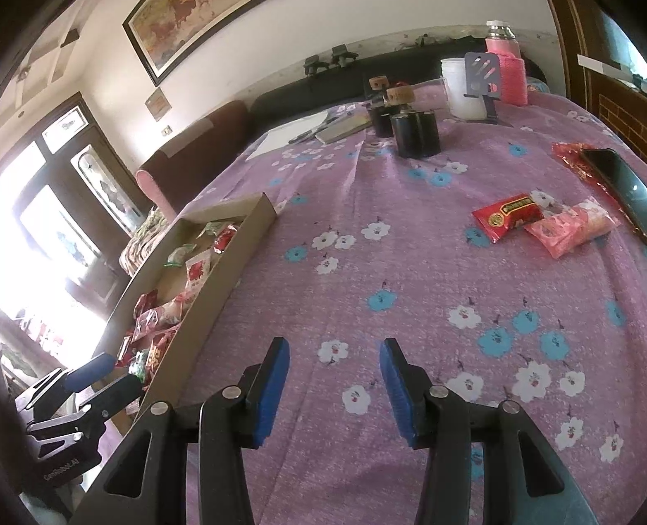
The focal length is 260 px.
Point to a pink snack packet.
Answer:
(569, 229)

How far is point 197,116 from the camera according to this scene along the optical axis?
5.993 feet

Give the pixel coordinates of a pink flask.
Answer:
(504, 63)

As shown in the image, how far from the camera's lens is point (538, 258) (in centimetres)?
13.8

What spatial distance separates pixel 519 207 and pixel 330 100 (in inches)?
57.26

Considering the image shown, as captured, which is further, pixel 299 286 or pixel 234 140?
pixel 234 140

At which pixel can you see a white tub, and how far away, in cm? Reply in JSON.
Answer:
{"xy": [461, 93], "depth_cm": 28.6}

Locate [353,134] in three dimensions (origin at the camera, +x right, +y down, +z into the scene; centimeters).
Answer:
(5.3, -23.6, 42.6)

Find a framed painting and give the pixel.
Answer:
(189, 27)

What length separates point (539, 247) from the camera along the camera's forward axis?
0.468 feet

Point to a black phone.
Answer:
(624, 188)

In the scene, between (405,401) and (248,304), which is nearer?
(405,401)

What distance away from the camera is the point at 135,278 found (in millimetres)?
313

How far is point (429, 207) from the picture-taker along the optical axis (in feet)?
0.71

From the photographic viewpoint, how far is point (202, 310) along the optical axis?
0.21m

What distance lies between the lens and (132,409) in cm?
17.0

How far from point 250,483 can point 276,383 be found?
10.2cm

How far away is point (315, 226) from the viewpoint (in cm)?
26.4

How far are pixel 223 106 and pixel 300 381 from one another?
2.00 meters

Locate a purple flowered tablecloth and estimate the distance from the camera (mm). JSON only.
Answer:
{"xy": [407, 283], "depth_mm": 175}

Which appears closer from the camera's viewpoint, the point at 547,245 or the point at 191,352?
the point at 547,245

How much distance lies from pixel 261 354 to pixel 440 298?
0.449 ft

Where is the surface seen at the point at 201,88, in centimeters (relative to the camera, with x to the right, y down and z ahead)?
(-103.3, -147.9, 158.6)
